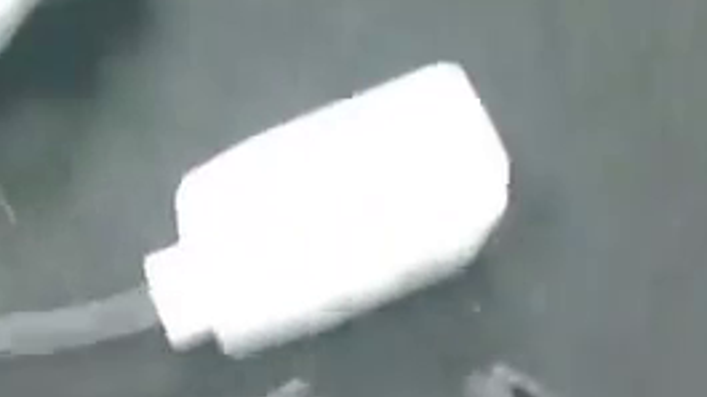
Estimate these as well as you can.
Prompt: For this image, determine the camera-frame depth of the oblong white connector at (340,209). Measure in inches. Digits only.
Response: 7.2

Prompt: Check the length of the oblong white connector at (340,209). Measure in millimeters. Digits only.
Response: 59

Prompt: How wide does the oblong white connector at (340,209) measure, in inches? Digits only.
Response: 1.3

